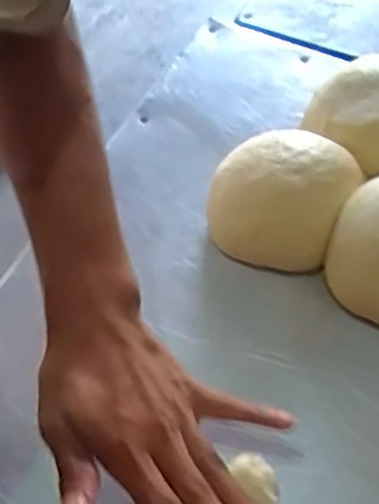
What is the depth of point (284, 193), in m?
0.429
